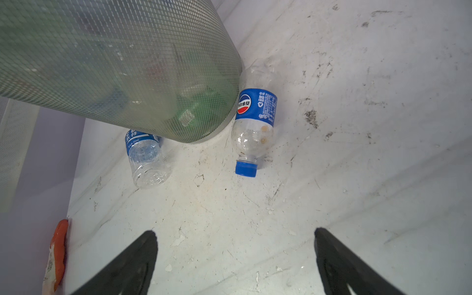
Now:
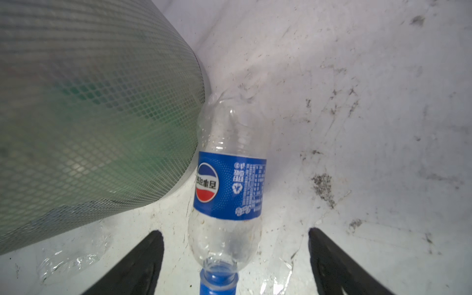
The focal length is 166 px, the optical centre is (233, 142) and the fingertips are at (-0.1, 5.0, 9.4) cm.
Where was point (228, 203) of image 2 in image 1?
[255, 111]
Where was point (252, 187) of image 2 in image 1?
[268, 106]
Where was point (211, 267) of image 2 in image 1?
[243, 157]
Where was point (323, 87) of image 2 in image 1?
[312, 63]
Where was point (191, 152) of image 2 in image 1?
[232, 101]
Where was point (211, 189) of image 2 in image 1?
[246, 105]
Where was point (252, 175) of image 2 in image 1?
[268, 100]
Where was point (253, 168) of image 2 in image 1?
[269, 97]
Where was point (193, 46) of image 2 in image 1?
[235, 48]
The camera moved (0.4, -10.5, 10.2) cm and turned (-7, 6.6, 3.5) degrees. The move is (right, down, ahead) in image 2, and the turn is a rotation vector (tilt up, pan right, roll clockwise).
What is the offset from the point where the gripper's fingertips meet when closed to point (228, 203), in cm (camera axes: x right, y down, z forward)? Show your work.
Match in image 1: (255, 111)
Lens distortion: small
With the camera's turn undone = (255, 111) rotated by (7, -6.6, -3.5) degrees = (234, 89)
Parallax in y = 89 − 203 = -114 px
Pixels from centre = 89 − 142 = -53 px
Depth = (focal length × move down − pixels from centre × move ahead) / parallax = (166 × (-10.5) − (-53) × 10.2) / (-114) = (-1743 − (-540.6)) / (-114) = -1202.4 / (-114) = 10.5 cm
Right of the camera ≈ -0.3 cm
Down from the camera ≈ 3.6 cm
Offset = (right, down, depth) − fingertips = (-0.3, 3.6, 10.5) − (-0.1, 5.0, 9.4) = (-0.2, -1.4, 1.1) cm
Is that point where the fingertips would close? no
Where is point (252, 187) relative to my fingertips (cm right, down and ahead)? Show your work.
Match in image 1: (268, 106)
Lens distortion: small
With the camera's turn undone = (268, 106) rotated by (7, -6.6, -3.5) degrees = (246, 83)
Parallax in y = 83 − 187 = -104 px
Pixels from centre = 83 − 142 = -59 px
Depth = (focal length × move down − pixels from centre × move ahead) / parallax = (166 × (-10.5) − (-59) × 10.2) / (-104) = (-1743 − (-601.8)) / (-104) = -1141.2 / (-104) = 11.0 cm
Right of the camera ≈ 1.3 cm
Down from the camera ≈ 2.8 cm
Offset = (right, down, depth) − fingertips = (1.3, 2.8, 11.0) − (-0.1, 5.0, 9.4) = (1.4, -2.2, 1.6) cm
Is that point where the fingertips would close? no
